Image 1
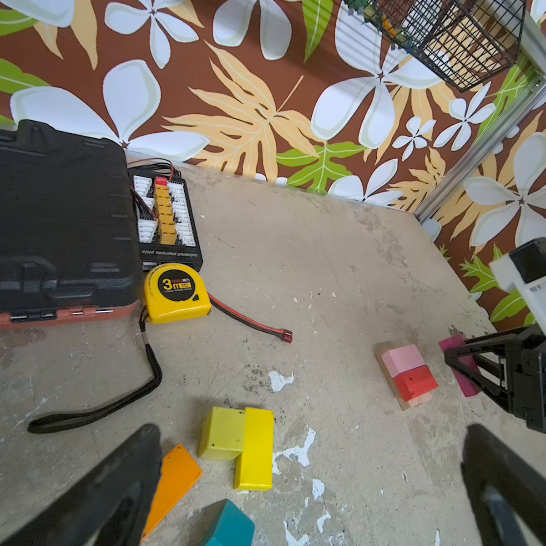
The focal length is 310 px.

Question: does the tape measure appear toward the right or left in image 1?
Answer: left

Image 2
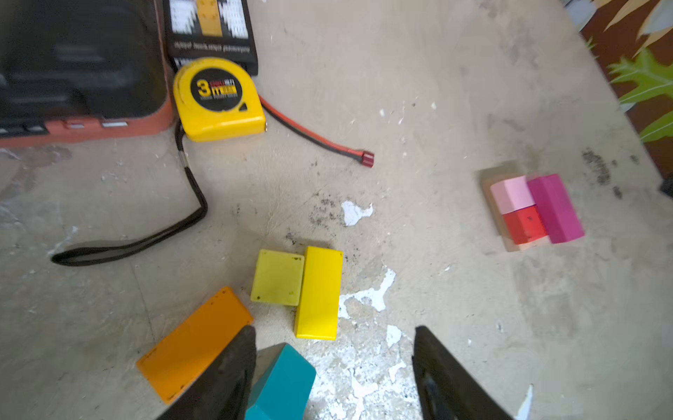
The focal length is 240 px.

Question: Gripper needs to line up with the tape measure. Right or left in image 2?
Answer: left

